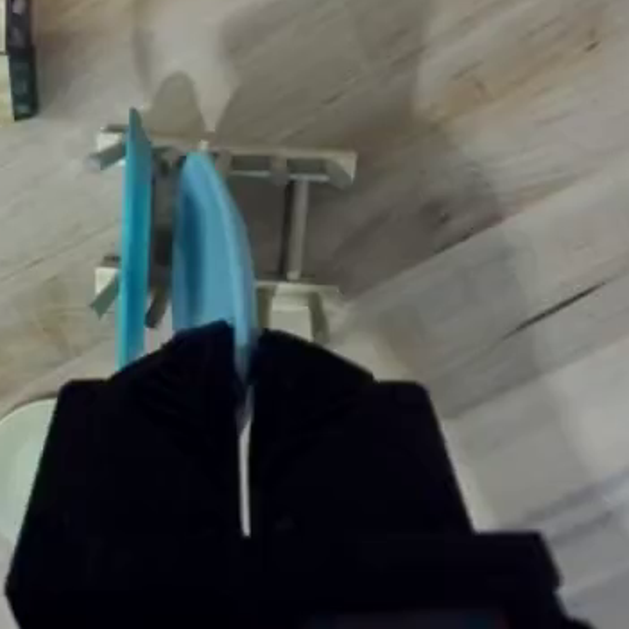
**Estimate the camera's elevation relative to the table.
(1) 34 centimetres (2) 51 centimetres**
1

